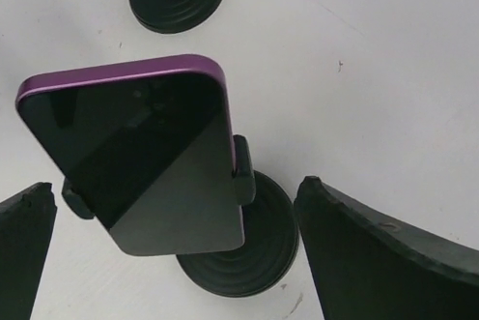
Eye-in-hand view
Placing a thin print of this photo face up on a lightbox and looking down, which side would the purple-edged phone appear on: left or right?
Options: right | left
left
If you cut the photo in half but wanted to keep the purple-edged phone, which half would you throw away, left or right?
Options: left | right
right
